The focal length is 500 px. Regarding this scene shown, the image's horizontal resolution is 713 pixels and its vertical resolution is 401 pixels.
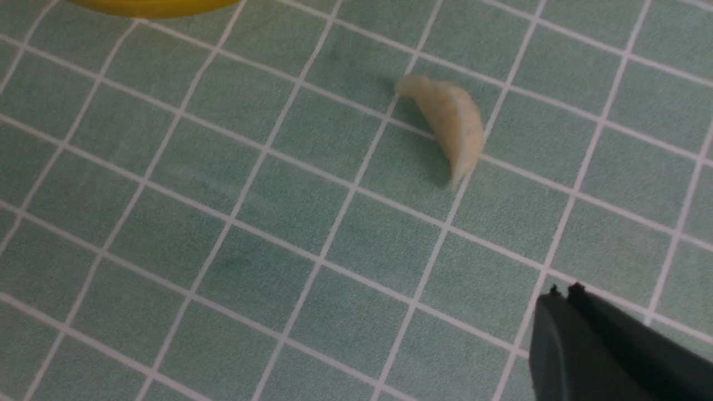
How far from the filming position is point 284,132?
0.855ft

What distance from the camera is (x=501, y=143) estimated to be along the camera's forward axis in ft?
0.83

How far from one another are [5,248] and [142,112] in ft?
0.31

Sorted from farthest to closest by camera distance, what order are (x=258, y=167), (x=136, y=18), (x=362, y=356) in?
(x=136, y=18)
(x=258, y=167)
(x=362, y=356)

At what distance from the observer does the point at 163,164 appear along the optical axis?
0.26 m

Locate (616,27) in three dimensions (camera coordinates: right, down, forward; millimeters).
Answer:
(129, -95, 264)

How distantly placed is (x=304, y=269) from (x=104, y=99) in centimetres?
14.2

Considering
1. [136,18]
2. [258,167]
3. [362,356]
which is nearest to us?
[362,356]

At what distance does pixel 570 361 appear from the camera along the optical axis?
0.09 m

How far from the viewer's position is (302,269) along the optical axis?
245mm

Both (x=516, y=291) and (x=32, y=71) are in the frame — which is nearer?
(x=516, y=291)

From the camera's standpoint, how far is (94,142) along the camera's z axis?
0.27 meters

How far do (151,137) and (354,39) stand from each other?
0.389 feet

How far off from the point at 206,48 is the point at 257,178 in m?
0.08

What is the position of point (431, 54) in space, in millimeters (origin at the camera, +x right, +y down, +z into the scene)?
(34, -82, 266)

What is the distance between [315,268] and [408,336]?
2.15 inches

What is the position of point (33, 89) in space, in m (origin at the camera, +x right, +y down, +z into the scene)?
(-0.180, -0.065, 0.274)

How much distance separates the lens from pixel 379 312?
0.24 meters

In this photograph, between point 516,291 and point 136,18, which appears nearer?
point 516,291

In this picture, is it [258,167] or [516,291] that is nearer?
[516,291]

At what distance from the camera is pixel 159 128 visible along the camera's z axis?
26.5 cm

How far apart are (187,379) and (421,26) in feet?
0.70

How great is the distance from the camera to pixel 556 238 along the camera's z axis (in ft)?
0.79
